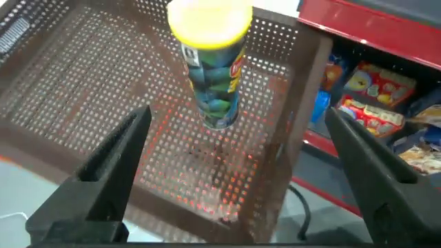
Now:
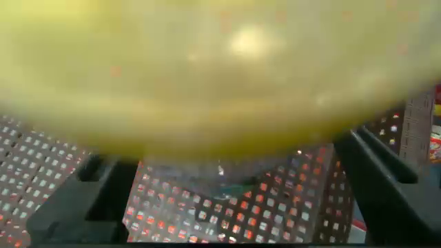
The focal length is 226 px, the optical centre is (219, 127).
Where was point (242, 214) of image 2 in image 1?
[226, 137]
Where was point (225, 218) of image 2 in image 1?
[216, 139]
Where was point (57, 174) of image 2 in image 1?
[120, 117]
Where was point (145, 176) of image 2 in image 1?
[171, 117]
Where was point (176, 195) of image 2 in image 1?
[190, 128]
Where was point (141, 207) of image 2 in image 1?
[169, 134]
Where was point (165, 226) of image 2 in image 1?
[183, 143]
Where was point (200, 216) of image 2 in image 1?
[203, 138]
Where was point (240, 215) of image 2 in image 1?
[224, 138]
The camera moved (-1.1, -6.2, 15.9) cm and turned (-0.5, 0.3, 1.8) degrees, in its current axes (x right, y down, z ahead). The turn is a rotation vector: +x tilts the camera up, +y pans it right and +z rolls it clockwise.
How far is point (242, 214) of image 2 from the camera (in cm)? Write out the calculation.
In image 1: (226, 137)
Lens distortion: small
With the camera's turn undone = (226, 137) rotated by (0.5, -0.3, -1.8) degrees = (225, 135)
Disparity in y = 135 - 214 = -79 px
Pixels from centre = 135 - 127 = 8 px
Depth = (focal length · move down - pixels from centre · move ahead) / disparity = (226 · (-6.2) - 8 · 15.9) / (-79) = (-1401.2 - 127.2) / (-79) = -1528.4 / (-79) = 19.3 cm
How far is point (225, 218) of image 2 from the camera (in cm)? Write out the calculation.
In image 1: (216, 139)
Lens distortion: small
With the camera's turn undone = (216, 139) rotated by (0.5, -0.3, -1.8) degrees = (215, 137)
Disparity in y = 137 - 218 = -81 px
Pixels from centre = 137 - 127 = 10 px
Depth = (focal length · move down - pixels from centre · move ahead) / disparity = (226 · (-6.2) - 10 · 15.9) / (-81) = (-1401.2 - 159) / (-81) = -1560.2 / (-81) = 19.3 cm
